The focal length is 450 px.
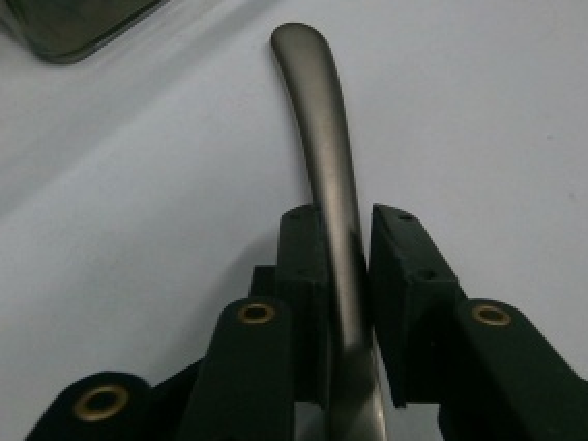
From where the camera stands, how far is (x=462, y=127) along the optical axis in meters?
0.135

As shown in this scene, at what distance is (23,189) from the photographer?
11.9 centimetres

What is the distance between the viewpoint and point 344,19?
6.11 inches

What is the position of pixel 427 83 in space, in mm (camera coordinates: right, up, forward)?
(43, 44, 143)

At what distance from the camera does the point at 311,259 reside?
78 millimetres

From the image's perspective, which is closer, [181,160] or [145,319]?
[145,319]

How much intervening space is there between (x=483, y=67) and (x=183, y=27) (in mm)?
102

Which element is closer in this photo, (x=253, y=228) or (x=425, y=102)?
(x=253, y=228)

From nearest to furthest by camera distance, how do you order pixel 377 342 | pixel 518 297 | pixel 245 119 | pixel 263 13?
pixel 377 342 → pixel 518 297 → pixel 245 119 → pixel 263 13

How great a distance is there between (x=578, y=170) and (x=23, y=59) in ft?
0.566

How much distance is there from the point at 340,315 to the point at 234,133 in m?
0.066

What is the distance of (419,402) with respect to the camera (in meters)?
0.074

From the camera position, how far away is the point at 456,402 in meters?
0.066

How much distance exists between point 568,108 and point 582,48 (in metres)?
0.031

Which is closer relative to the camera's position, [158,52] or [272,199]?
[272,199]

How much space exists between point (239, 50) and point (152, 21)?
0.106ft

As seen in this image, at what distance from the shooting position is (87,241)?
0.371 feet

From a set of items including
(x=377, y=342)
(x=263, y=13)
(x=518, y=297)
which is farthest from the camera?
(x=263, y=13)

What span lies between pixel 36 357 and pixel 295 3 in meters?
0.135

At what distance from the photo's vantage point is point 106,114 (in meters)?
0.132

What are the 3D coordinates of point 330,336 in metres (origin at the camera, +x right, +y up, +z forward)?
(0.007, -0.022, 0.087)

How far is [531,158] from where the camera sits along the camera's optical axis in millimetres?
131

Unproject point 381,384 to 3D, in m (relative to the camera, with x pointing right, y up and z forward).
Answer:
(0.017, -0.031, 0.086)
